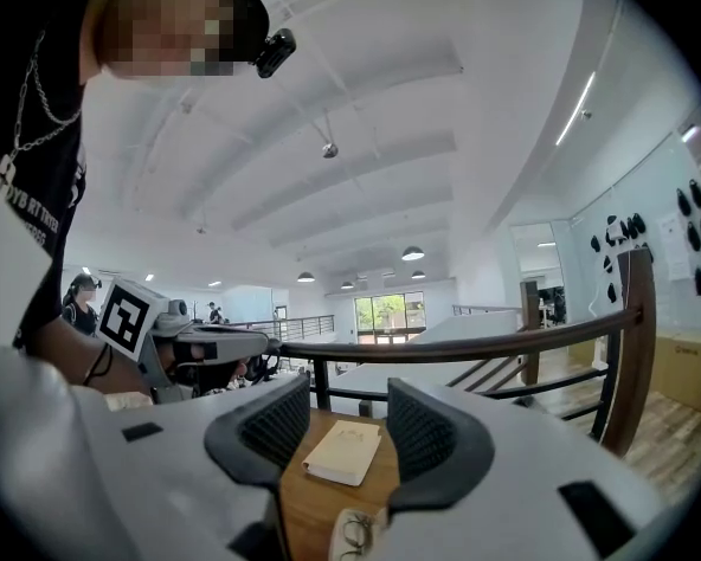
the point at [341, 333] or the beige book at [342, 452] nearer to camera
The beige book at [342, 452].
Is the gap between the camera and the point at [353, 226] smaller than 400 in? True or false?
True.
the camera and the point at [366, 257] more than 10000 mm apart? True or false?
False.
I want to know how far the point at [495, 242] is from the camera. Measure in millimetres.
Roughly 2499 mm.
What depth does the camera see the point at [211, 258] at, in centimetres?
Roughly 455.8 cm.
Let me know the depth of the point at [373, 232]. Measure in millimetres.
Roughly 5356 mm.
